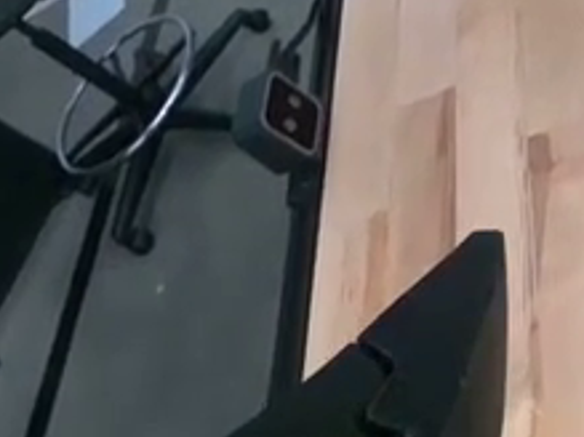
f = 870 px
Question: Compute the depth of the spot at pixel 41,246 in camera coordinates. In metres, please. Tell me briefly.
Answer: About 2.58 m from the camera.

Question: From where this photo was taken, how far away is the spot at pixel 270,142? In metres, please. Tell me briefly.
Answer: 0.52 m from the camera.

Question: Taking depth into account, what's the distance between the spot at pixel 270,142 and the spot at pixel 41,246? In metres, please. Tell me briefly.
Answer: About 2.16 m.

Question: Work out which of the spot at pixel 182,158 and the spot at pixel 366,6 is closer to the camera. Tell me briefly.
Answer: Closer: the spot at pixel 366,6

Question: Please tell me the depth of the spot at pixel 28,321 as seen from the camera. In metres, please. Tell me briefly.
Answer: 2.42 m, roughly.

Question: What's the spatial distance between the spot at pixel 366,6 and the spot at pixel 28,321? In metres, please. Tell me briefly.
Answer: Best guess: 1.99 m.

